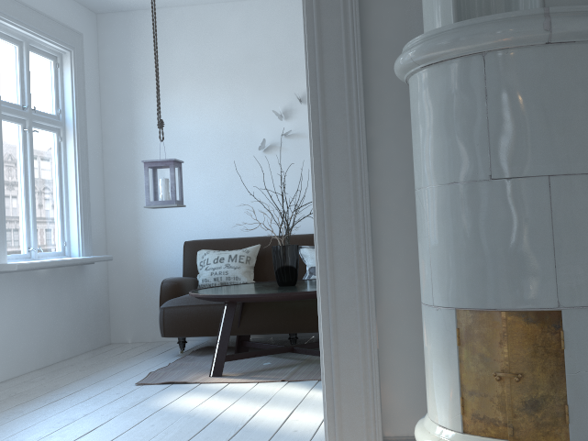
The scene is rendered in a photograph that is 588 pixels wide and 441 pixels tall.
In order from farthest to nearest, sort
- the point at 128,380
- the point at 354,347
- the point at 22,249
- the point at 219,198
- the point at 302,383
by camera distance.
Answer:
the point at 219,198
the point at 22,249
the point at 128,380
the point at 302,383
the point at 354,347

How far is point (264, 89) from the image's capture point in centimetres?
675

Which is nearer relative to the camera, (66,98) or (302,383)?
(302,383)

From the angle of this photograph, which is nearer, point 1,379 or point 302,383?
point 302,383

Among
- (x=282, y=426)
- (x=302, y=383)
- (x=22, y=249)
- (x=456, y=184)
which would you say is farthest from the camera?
(x=22, y=249)

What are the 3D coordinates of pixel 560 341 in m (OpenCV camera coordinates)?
(0.63, 0.29, 1.89)

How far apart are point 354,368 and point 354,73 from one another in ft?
3.05

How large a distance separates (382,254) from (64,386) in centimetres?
304

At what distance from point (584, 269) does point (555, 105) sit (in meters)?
0.39

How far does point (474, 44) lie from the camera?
76.4 inches

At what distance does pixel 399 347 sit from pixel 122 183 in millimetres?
4789

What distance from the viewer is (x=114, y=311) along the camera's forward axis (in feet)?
22.9

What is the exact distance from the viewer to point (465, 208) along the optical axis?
79.0 inches

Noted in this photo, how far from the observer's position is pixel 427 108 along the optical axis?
2.11m

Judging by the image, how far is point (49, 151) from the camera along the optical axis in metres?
6.24

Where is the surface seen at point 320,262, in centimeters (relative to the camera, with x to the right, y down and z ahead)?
(9, 13, 259)

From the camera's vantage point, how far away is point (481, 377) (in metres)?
1.99

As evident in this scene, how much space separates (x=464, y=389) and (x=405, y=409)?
0.58 m

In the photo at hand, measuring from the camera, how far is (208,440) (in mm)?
3434

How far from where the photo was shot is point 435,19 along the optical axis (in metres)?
2.17

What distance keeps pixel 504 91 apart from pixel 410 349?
0.98 metres

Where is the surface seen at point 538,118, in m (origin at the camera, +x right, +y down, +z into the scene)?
(0.58, -0.24, 1.90)
